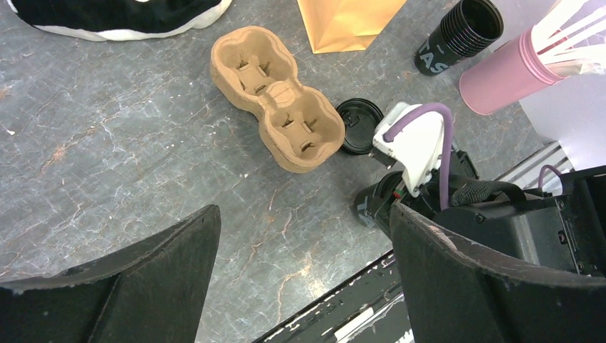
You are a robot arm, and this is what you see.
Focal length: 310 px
Operator: In this picture, how far from the camera is pixel (336, 261)?
Robot: 0.473 metres.
Operator: Is pixel (478, 198) more remote from the camera than pixel (108, 49)? Reply YES or NO.
Robot: NO.
Operator: Along the viewing direction, how far away is pixel (287, 181)?
Robot: 0.477 metres.
Operator: How much is the distance from pixel (453, 32) to pixel (505, 133)?
Robot: 0.278 metres.
Operator: Which sits closer to the camera, pixel (505, 133) or pixel (453, 32), in this frame?
Robot: Pixel (453, 32).
